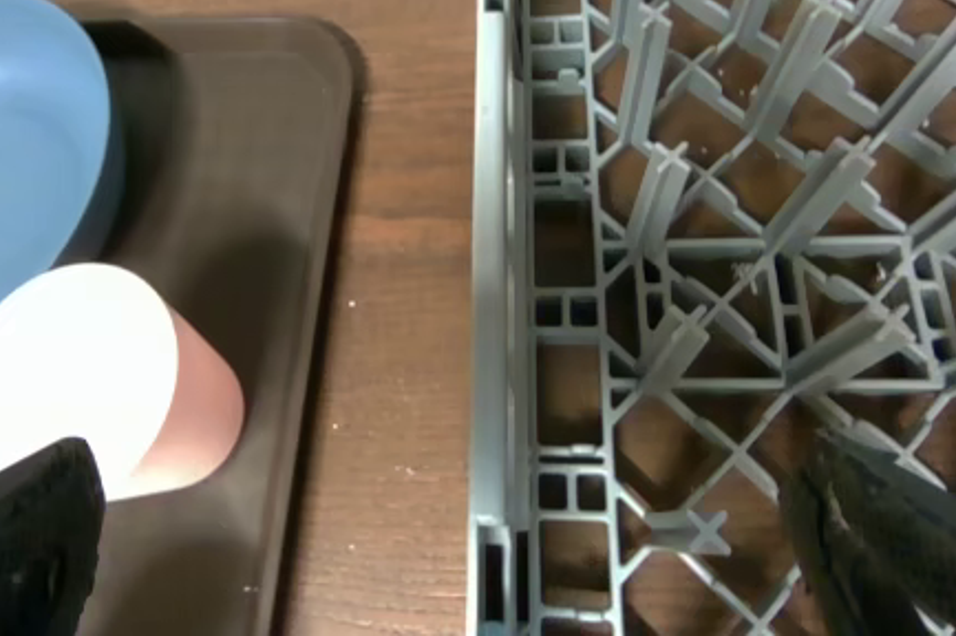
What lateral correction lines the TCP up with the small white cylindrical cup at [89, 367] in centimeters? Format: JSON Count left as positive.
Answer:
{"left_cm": 10.8}
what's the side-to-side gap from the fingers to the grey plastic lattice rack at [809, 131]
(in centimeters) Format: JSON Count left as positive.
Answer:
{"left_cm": -16.2}
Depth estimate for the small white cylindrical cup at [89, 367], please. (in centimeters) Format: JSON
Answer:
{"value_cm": 22.4}
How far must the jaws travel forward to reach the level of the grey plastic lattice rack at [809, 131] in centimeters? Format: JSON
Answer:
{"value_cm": 23.1}
